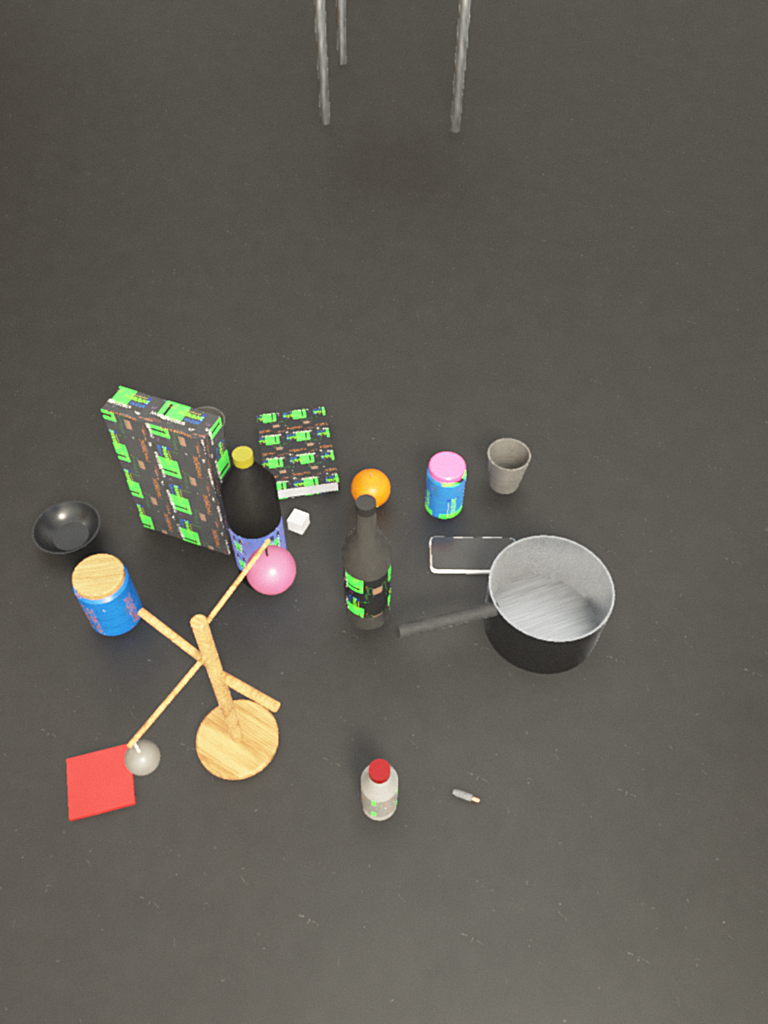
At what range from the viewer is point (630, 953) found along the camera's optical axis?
3.660ft

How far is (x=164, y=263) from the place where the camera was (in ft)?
6.65

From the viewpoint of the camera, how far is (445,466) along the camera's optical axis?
4.863 feet

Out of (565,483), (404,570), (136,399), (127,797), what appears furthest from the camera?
(565,483)

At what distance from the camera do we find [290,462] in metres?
1.60

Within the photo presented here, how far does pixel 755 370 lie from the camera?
181.2 centimetres

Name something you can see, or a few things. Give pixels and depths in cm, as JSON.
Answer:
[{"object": "jar", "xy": [445, 485], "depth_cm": 147.9}]

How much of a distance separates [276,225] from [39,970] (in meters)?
1.69

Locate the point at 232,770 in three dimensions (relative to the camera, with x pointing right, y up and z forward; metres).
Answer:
(-0.227, -0.387, 1.249)

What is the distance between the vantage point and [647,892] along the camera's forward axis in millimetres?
1162

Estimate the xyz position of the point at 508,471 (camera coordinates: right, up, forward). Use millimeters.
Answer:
(228, 74, 1526)

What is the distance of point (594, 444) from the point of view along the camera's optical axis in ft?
5.50

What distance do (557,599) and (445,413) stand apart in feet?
1.58

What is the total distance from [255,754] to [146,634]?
29.6 centimetres

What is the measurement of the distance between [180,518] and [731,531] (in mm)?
1005

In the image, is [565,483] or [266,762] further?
[565,483]

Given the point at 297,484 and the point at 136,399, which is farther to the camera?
the point at 297,484

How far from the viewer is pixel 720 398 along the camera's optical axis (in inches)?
69.23
